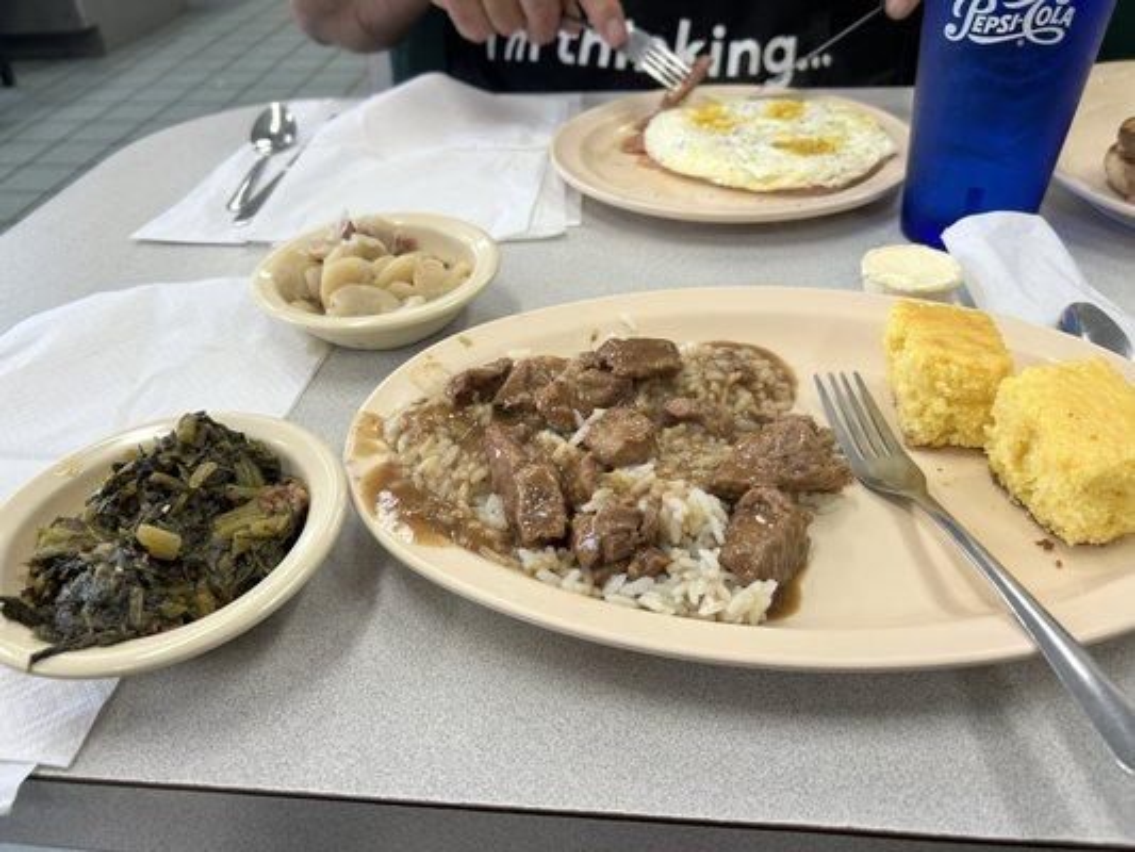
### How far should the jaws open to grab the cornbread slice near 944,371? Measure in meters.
About 0.056m.

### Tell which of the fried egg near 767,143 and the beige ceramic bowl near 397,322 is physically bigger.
The fried egg.

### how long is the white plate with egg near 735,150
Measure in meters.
About 0.224m.

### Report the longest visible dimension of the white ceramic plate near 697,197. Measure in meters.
About 0.219m.

